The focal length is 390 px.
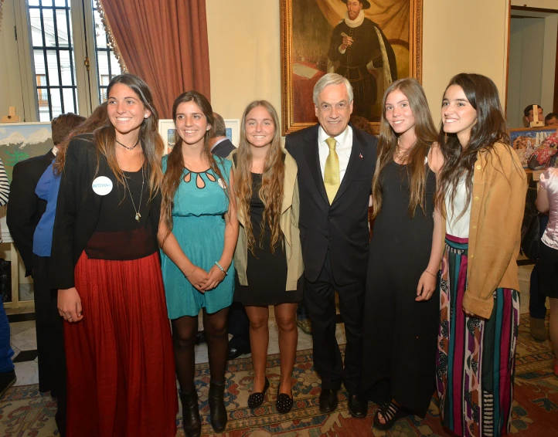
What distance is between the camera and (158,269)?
2.02 metres

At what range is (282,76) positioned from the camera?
4559mm

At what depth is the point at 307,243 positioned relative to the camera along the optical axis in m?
2.28

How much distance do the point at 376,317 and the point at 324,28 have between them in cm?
370

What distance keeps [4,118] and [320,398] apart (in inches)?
162

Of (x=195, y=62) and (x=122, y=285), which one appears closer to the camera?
(x=122, y=285)

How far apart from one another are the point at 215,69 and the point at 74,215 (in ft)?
10.4

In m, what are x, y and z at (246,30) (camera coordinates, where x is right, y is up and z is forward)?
(-0.38, 2.18, 4.48)

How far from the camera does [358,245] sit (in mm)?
2271

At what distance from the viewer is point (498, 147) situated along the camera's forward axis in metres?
1.71

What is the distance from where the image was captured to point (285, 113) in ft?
15.0

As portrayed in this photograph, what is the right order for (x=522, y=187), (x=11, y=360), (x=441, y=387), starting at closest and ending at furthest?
(x=522, y=187) < (x=441, y=387) < (x=11, y=360)

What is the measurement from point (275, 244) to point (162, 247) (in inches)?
24.6

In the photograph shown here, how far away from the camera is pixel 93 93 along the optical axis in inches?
184

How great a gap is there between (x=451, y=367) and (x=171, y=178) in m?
1.72

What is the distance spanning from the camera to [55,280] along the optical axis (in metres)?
1.79

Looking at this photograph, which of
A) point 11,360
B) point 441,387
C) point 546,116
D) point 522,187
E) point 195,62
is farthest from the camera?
point 546,116

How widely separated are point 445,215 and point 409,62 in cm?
381

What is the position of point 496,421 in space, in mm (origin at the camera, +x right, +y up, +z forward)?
(1022, -957, 1818)

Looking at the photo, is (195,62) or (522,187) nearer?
(522,187)

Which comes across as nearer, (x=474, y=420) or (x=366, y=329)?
(x=474, y=420)

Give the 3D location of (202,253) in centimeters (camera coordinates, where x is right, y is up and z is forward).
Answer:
(-42, -19, 214)

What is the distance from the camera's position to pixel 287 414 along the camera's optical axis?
2428 mm
